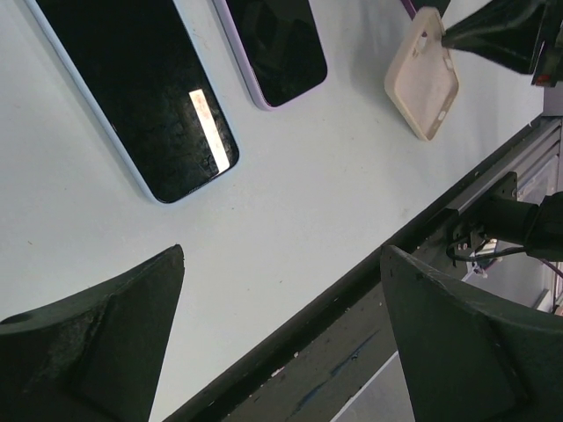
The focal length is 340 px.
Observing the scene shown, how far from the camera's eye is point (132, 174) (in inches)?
8.76

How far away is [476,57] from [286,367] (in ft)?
1.456

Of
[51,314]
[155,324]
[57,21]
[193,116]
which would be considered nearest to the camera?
[51,314]

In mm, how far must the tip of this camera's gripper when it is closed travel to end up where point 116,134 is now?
130

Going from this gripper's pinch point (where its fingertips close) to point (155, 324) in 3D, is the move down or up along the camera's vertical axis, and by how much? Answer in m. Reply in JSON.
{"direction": "down", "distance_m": 0.020}

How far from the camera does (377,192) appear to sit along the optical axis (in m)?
0.375

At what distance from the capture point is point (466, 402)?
0.261 ft

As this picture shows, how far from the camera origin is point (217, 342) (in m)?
0.289

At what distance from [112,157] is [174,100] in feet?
0.175

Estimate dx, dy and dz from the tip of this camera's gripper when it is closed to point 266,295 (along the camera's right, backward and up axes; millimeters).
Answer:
(-14, -162, -57)

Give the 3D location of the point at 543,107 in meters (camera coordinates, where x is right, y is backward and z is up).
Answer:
(0.457, -0.601, 0.188)

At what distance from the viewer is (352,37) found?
31.0cm

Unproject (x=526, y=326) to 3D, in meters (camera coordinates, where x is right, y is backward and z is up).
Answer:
(0.045, -0.063, -0.021)

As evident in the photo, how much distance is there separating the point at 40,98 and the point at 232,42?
0.411 ft

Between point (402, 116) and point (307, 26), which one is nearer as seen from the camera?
point (307, 26)

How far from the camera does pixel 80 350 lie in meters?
0.075

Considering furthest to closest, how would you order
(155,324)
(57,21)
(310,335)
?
(310,335)
(57,21)
(155,324)

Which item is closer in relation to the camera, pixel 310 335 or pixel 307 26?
pixel 307 26

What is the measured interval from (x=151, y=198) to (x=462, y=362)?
0.199m

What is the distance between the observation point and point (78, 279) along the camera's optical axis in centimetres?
21.6

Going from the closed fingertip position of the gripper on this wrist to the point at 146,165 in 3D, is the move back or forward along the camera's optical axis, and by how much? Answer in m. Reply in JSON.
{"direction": "forward", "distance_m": 0.068}

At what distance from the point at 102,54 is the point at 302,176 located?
175mm

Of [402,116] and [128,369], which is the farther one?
[402,116]

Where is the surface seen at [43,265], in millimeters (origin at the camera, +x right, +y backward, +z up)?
(-144, -203, -31)

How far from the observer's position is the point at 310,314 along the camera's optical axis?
1.176ft

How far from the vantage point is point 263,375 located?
0.330 meters

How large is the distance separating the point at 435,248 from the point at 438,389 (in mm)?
407
